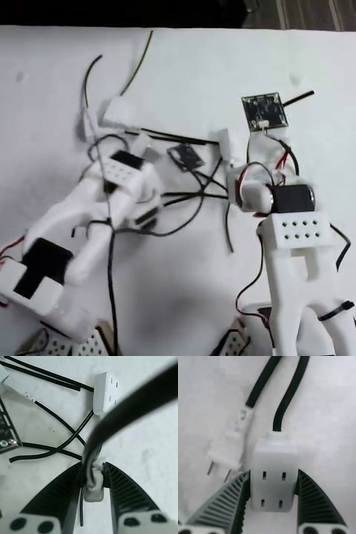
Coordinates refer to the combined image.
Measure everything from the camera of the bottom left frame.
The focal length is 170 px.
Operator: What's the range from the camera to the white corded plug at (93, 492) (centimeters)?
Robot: ~12.5 cm
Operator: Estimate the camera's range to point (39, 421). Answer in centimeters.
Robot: ~22.2 cm
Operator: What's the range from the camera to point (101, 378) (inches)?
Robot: ~8.2 in
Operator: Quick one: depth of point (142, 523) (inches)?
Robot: ~2.9 in
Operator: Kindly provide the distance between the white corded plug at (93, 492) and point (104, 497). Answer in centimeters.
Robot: ~9.1 cm
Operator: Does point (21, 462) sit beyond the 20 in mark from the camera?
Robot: No
